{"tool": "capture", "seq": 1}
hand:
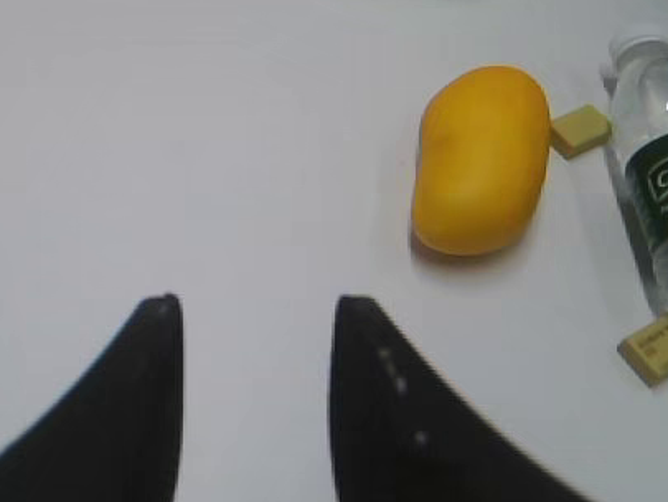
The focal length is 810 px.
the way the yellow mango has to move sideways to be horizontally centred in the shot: left.
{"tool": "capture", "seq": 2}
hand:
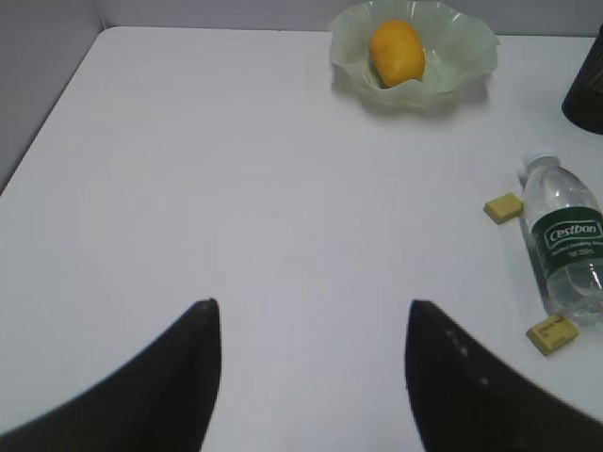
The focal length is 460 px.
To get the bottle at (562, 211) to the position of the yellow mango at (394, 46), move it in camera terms 4.1 inches to the left, 7.8 inches up and 6.8 inches forward.
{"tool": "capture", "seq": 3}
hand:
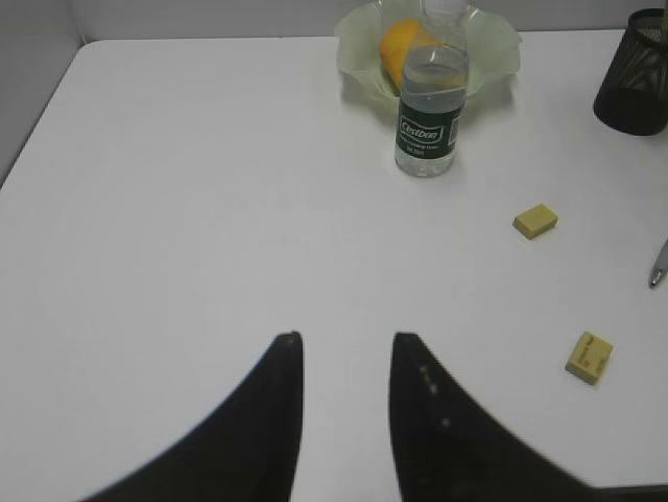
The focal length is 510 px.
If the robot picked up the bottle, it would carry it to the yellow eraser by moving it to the right in the frame.
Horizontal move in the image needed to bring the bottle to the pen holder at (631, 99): right.
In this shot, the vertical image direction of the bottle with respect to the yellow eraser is up.
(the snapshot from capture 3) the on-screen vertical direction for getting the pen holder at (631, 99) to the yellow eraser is down
